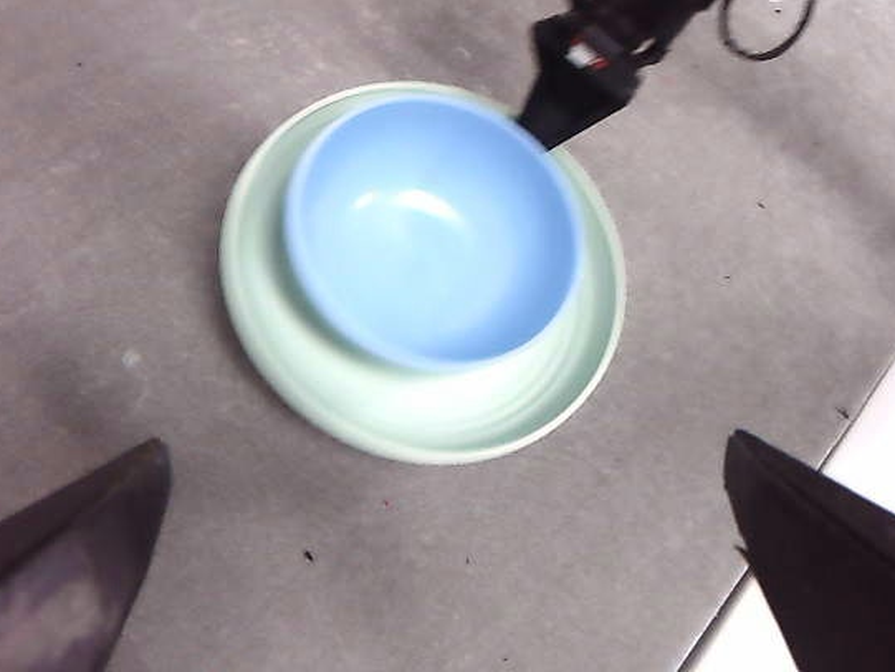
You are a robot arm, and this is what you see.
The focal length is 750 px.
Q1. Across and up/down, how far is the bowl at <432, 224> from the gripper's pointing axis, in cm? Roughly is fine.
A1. left: 1 / down: 5

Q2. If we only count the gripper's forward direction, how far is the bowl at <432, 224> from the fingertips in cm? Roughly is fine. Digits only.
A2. 30

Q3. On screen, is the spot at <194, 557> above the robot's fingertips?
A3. no

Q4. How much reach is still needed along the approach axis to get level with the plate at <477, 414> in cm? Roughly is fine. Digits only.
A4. 22

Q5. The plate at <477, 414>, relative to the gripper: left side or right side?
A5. right

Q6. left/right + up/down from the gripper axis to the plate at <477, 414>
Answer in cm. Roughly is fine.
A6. right: 1 / down: 12

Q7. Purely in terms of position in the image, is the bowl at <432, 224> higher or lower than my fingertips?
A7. higher

